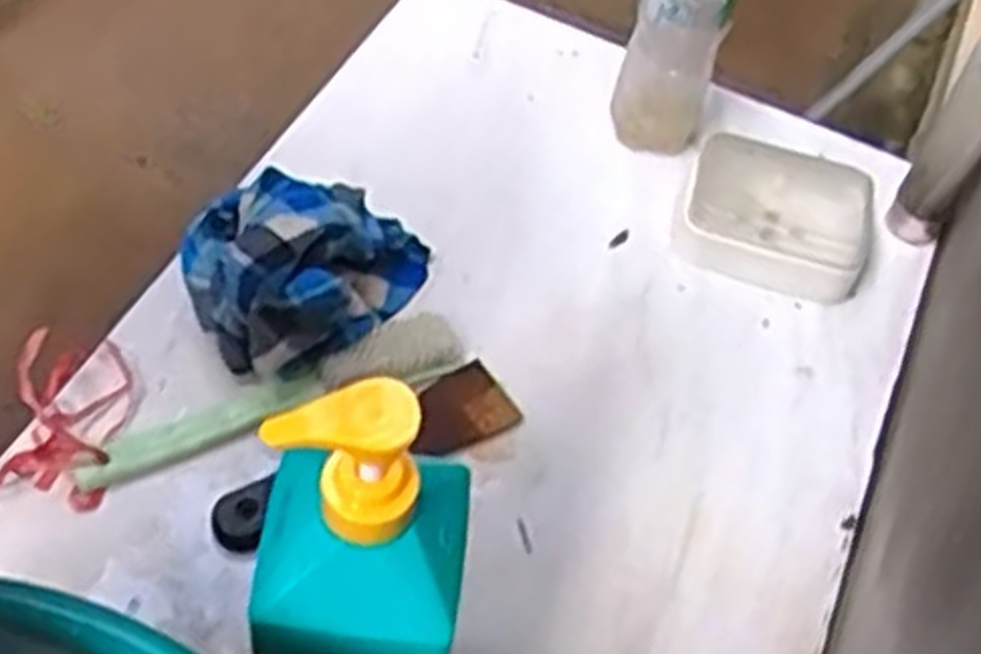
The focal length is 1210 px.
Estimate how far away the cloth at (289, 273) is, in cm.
73.5
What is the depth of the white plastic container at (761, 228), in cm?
83.7
